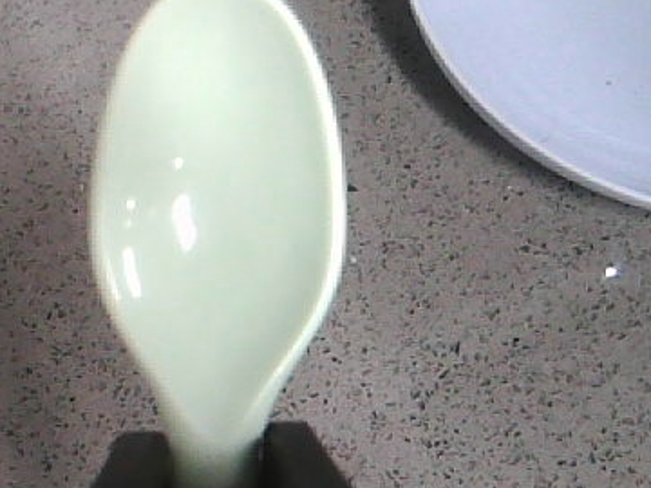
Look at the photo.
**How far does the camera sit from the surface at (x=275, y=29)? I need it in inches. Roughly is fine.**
5 in

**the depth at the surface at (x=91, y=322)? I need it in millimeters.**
299 mm

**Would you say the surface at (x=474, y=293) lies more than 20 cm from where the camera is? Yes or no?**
yes

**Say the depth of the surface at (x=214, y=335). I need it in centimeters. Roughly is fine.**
12 cm

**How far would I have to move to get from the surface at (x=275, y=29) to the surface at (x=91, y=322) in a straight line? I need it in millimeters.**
199 mm

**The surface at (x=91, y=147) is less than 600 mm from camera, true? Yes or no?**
yes

